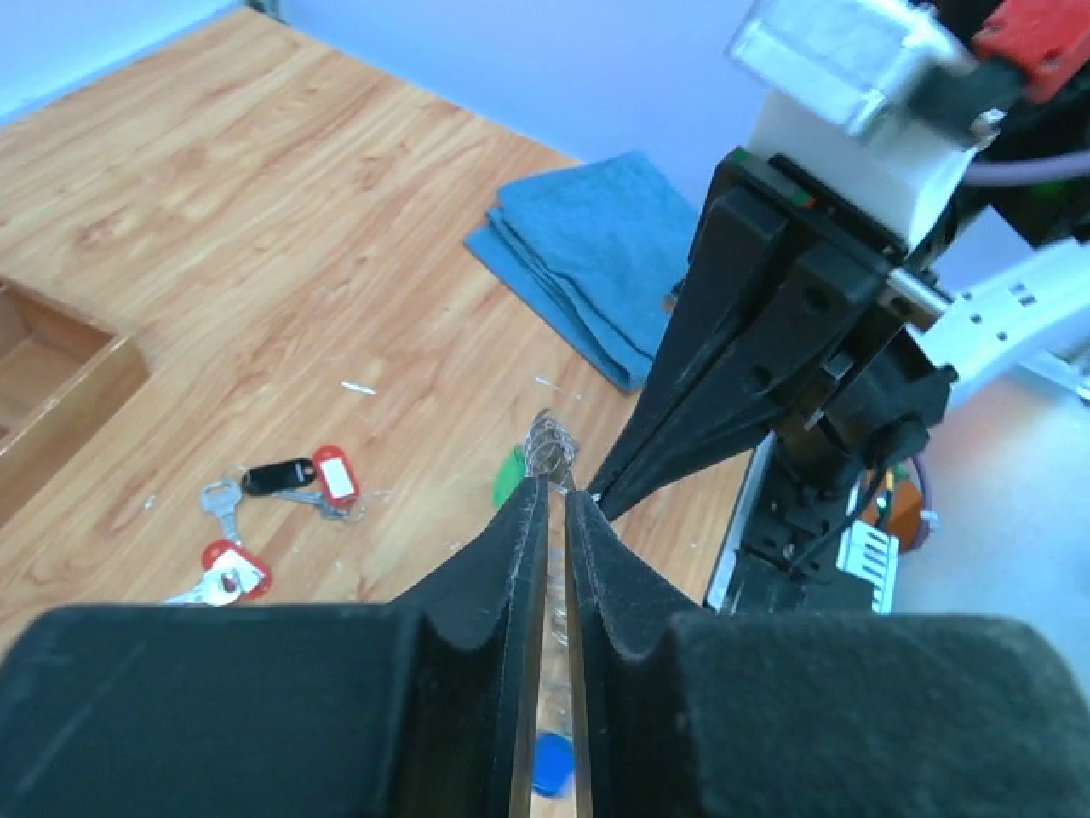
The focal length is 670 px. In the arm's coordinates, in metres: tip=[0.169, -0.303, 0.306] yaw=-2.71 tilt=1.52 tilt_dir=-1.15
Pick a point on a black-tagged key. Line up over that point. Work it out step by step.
Black-tagged key: pixel (263, 481)
Going straight down, the gripper lands at: (463, 746)
Gap right in the image ≈ -0.150 m
Gap up in the image ≈ 0.148 m
Image right, in the arm's axes = (cos(yaw), sin(yaw)) = (cos(-2.71), sin(-2.71)) = (-0.908, -0.418)
Image up, in the arm's axes = (-sin(yaw), cos(yaw)) = (0.418, -0.908)
Move = gap right · image right + gap up · image up = -0.150 · (-0.908, -0.418) + 0.148 · (0.418, -0.908) = (0.198, -0.072) m
New position = tip + move = (0.169, -0.303) + (0.198, -0.072) = (0.367, -0.375) m
Length of the move = √(0.198² + (-0.072)²) = 0.211 m
Lined up already (within 0.02 m)? 0.211 ≥ 0.02, so no
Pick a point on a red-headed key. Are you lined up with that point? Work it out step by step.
Red-headed key: pixel (331, 460)
Going straight down, the gripper lands at: (463, 746)
Gap right in the image ≈ -0.110 m
Gap up in the image ≈ 0.172 m
Image right, in the arm's axes = (cos(yaw), sin(yaw)) = (cos(-2.71), sin(-2.71)) = (-0.908, -0.418)
Image up, in the arm's axes = (-sin(yaw), cos(yaw)) = (0.418, -0.908)
Move = gap right · image right + gap up · image up = -0.110 · (-0.908, -0.418) + 0.172 · (0.418, -0.908) = (0.172, -0.110) m
New position = tip + move = (0.169, -0.303) + (0.172, -0.110) = (0.341, -0.413) m
Length of the move = √(0.172² + (-0.110)²) = 0.204 m
Lined up (within 0.02 m)? 0.204 ≥ 0.02, so no
